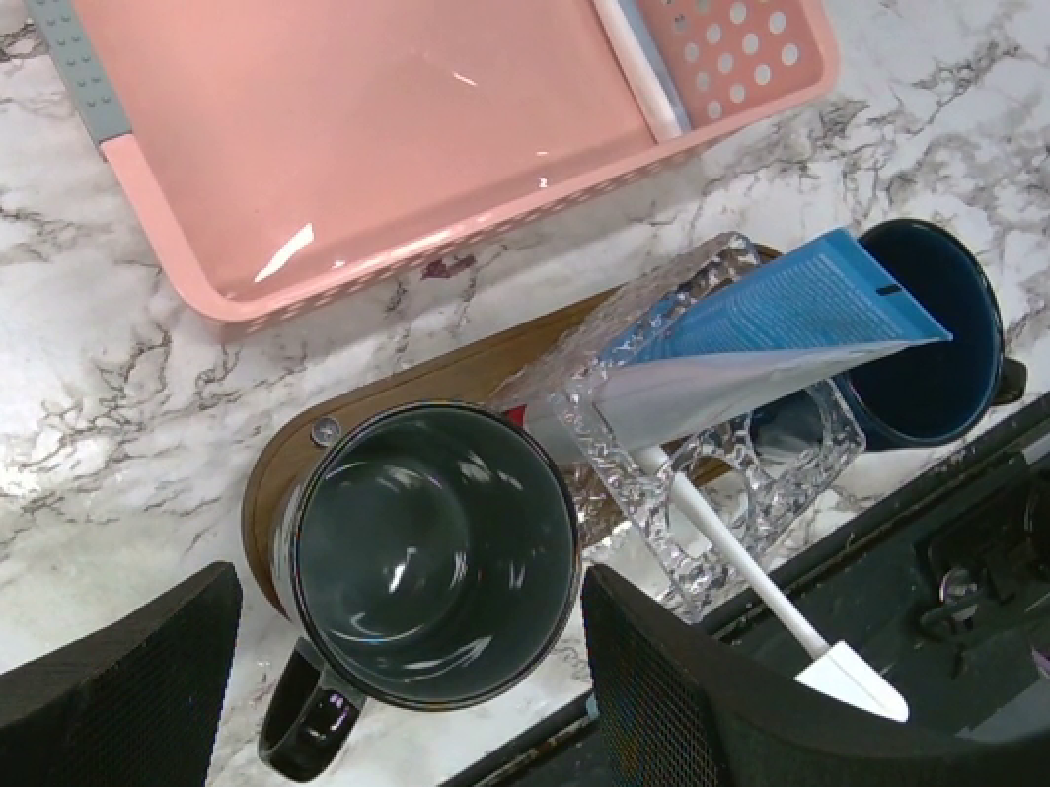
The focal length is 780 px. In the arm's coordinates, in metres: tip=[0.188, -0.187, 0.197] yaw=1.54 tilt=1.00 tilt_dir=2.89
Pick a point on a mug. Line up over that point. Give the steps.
Mug: pixel (427, 551)
Where the gripper would land: (296, 567)
Gap right in the picture ≈ 0.051 m
Gap up in the picture ≈ 0.007 m
Picture right, in the arm's axes = (cos(yaw), sin(yaw)) = (cos(1.54), sin(1.54)) = (0.031, 1.000)
Picture up, in the arm's axes = (-sin(yaw), cos(yaw)) = (-1.000, 0.031)
Move = gap right × picture right + gap up × picture up = 0.051 × (0.031, 1.000) + 0.007 × (-1.000, 0.031) = (-0.005, 0.051) m
New position = tip + move = (0.188, -0.187) + (-0.005, 0.051) = (0.183, -0.136) m
Distance to move = √((-0.005)² + 0.051²) = 0.051 m
Lined up before moving (within 0.02 m)? 0.051 ≥ 0.02, so no
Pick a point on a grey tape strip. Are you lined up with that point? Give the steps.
Grey tape strip: pixel (72, 50)
Where the gripper would land: (296, 567)
Gap right in the picture ≈ -0.078 m
Gap up in the picture ≈ 0.156 m
Picture right, in the arm's axes = (cos(yaw), sin(yaw)) = (cos(1.54), sin(1.54)) = (0.031, 1.000)
Picture up, in the arm's axes = (-sin(yaw), cos(yaw)) = (-1.000, 0.031)
Move = gap right × picture right + gap up × picture up = -0.078 × (0.031, 1.000) + 0.156 × (-1.000, 0.031) = (-0.158, -0.073) m
New position = tip + move = (0.188, -0.187) + (-0.158, -0.073) = (0.030, -0.260) m
Distance to move = √((-0.158)² + (-0.073)²) = 0.174 m
Lined up (within 0.02 m)? 0.174 ≥ 0.02, so no
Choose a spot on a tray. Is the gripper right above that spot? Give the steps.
Tray: pixel (304, 148)
Where the gripper would land: (296, 567)
Gap right in the picture ≈ 0.003 m
Gap up in the picture ≈ 0.179 m
Picture right, in the arm's axes = (cos(yaw), sin(yaw)) = (cos(1.54), sin(1.54)) = (0.031, 1.000)
Picture up, in the arm's axes = (-sin(yaw), cos(yaw)) = (-1.000, 0.031)
Move = gap right × picture right + gap up × picture up = 0.003 × (0.031, 1.000) + 0.179 × (-1.000, 0.031) = (-0.179, 0.009) m
New position = tip + move = (0.188, -0.187) + (-0.179, 0.009) = (0.009, -0.178) m
Distance to move = √((-0.179)² + 0.009²) = 0.179 m
Lined up (within 0.02 m)? 0.179 ≥ 0.02, so no
